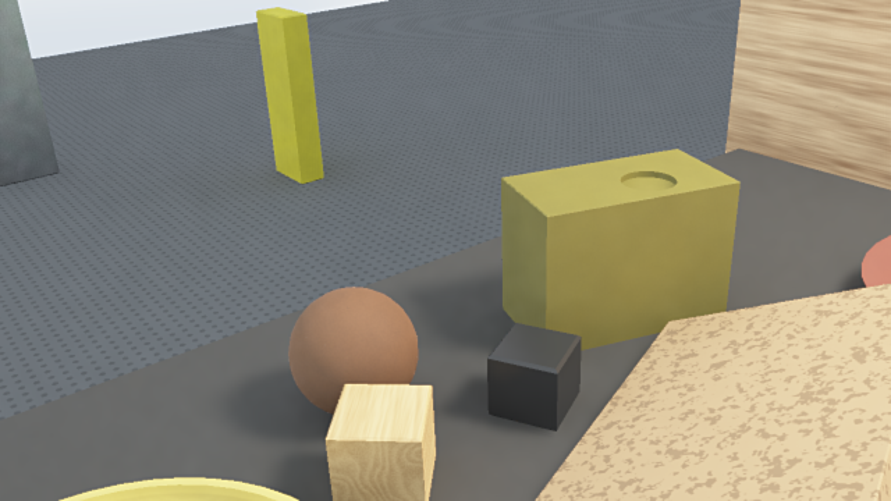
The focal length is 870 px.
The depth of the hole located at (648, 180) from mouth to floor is 3mm.
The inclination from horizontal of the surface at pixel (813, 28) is 90 deg.
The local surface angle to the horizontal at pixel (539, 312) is 90 deg.
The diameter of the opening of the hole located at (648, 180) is 27mm.
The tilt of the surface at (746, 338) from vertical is 65 deg.
